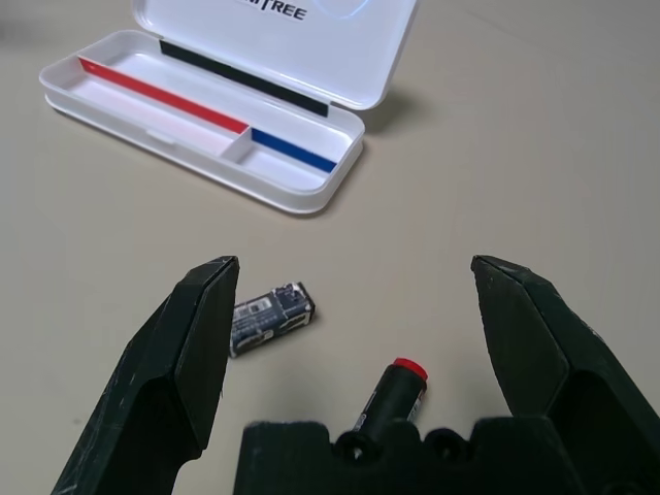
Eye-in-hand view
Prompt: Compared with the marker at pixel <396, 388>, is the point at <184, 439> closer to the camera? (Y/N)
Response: Y

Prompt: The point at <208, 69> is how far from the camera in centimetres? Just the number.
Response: 29.0

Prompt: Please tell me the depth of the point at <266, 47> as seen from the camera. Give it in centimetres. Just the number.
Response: 26.8

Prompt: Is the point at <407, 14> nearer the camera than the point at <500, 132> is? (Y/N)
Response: Y

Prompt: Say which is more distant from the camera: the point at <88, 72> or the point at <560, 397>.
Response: point at <88, 72>

